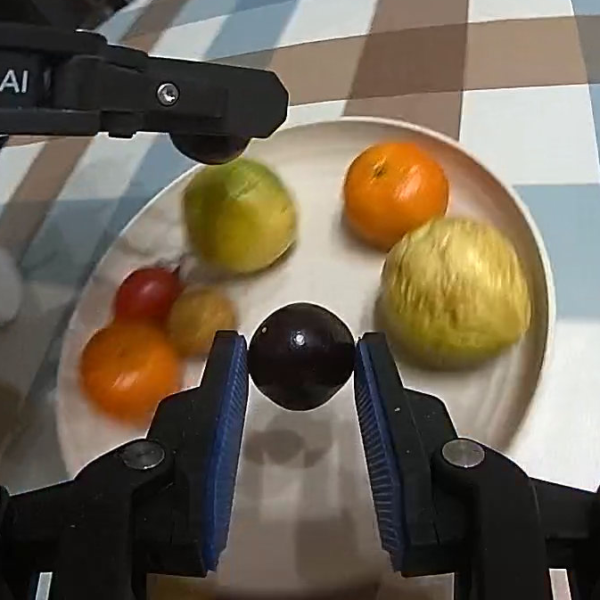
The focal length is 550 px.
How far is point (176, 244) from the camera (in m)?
0.265
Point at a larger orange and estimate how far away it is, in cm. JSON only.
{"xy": [394, 186], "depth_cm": 20.1}
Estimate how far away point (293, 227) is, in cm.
22.6
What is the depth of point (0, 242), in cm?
35.4
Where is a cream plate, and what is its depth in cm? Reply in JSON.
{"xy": [305, 524], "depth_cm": 16.5}
